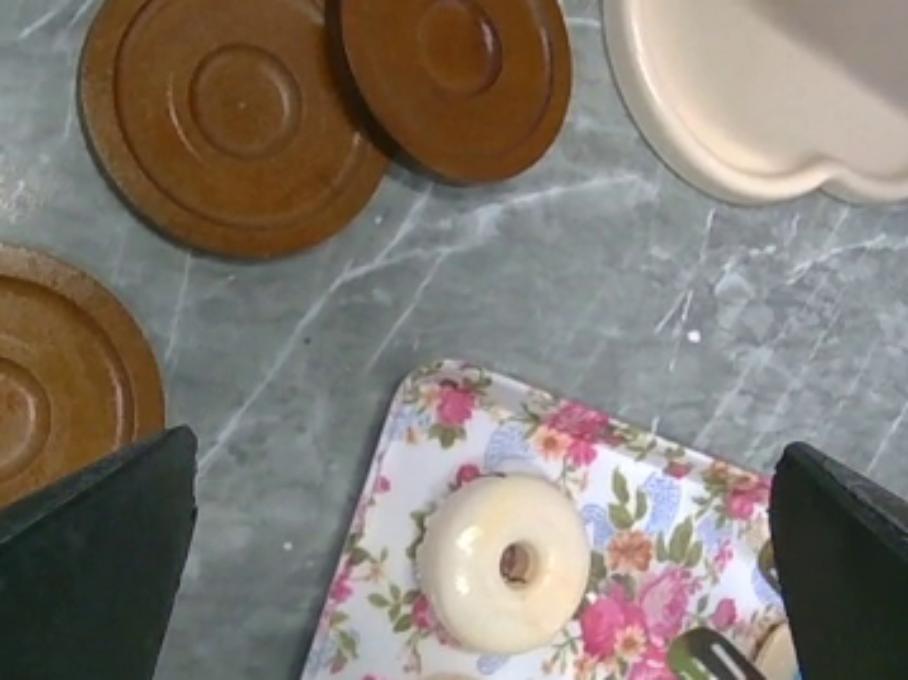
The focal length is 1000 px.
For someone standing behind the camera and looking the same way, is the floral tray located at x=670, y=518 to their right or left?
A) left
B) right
B) right
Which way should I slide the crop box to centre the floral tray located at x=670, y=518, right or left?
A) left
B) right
B) right
